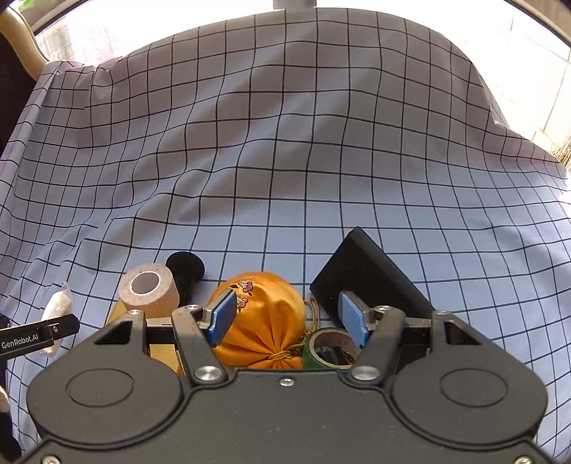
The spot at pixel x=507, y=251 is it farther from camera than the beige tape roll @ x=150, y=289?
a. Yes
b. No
a.
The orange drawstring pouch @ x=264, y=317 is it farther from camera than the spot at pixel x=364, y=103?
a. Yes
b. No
b.
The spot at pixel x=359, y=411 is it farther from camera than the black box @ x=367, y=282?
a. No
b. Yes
a.
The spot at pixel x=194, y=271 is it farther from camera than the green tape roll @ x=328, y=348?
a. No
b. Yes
b.
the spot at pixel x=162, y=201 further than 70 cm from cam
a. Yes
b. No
b.
